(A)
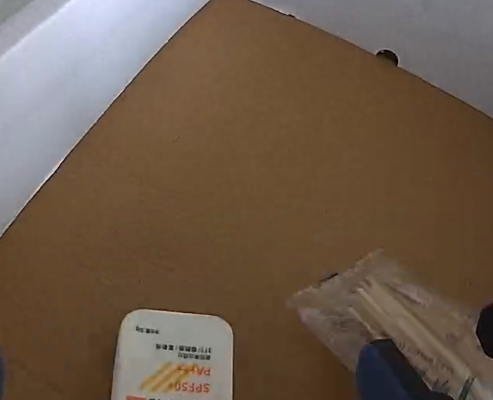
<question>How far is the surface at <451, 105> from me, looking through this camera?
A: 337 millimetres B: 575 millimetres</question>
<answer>A</answer>
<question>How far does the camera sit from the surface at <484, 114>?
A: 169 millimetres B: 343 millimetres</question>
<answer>B</answer>
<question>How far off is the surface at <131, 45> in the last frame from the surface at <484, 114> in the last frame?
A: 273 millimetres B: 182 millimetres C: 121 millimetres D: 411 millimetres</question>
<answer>A</answer>
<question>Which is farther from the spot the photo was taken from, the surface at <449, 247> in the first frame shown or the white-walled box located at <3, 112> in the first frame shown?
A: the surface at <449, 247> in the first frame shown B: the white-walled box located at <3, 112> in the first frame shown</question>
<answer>A</answer>
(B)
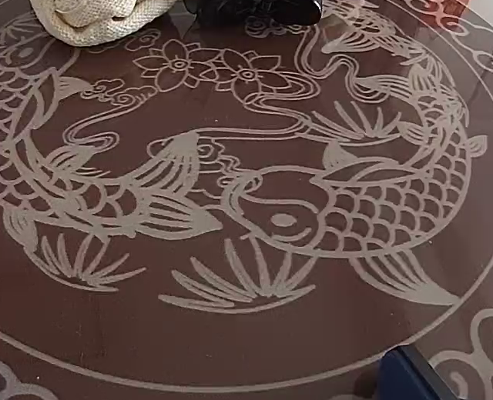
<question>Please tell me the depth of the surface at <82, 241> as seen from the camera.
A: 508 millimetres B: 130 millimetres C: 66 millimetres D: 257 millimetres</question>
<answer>B</answer>
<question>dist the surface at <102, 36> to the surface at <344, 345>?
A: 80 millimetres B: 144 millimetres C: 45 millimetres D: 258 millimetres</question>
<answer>B</answer>
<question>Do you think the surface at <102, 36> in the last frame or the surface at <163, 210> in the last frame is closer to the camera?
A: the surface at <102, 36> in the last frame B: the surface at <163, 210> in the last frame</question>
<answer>B</answer>
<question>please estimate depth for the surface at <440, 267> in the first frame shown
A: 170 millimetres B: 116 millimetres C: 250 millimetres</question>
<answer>C</answer>
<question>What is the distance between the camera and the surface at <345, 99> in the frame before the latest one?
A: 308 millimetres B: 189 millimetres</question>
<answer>A</answer>
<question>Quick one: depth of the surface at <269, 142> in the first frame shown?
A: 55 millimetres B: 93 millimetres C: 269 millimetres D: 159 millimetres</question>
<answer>C</answer>
